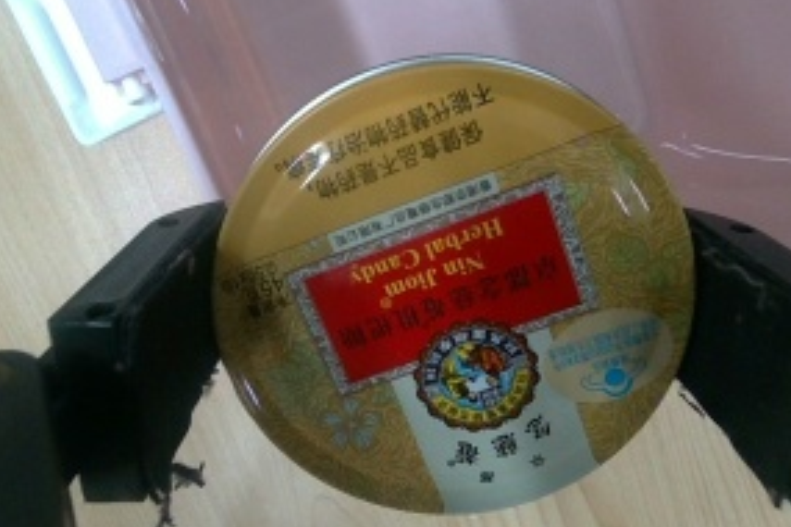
Prompt: With the gripper opened to 3.7 centimetres, will the round tin located at x=453, y=275 fit between the fingers? (yes/no)
Response: No

Prompt: Please tell me the depth of the round tin located at x=453, y=275 as seen from the camera. A rough figure will do.
Response: Roughly 8 centimetres.

